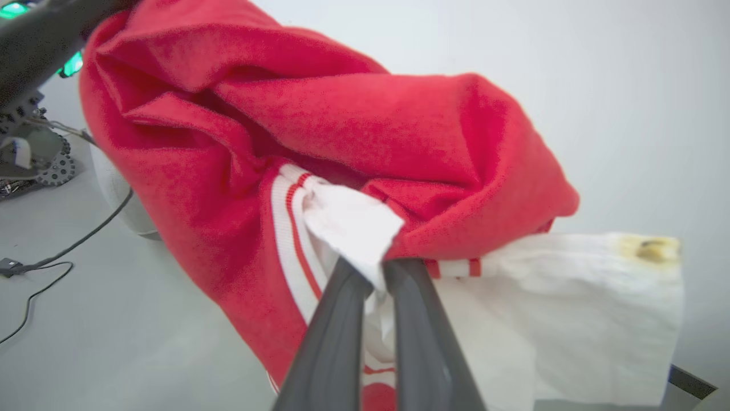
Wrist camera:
<question>What's the depth to the point at column 105, row 224? [inches] No need to be exact. Answer in a sentence.</question>
<answer>From where the picture was taken, the point at column 105, row 224 is about 42 inches away.</answer>
<question>Next, the distance between the point at column 487, row 32 and the point at column 661, row 67. [inches] No need to be exact. Answer in a sentence.</question>
<answer>The segment joining the point at column 487, row 32 and the point at column 661, row 67 has a length of 9 inches.</answer>
<question>From where this photo was taken, how far away is the point at column 406, row 29? [inches] No need to be exact. Answer in a sentence.</question>
<answer>In this image, the depth of the point at column 406, row 29 is roughly 22 inches.</answer>
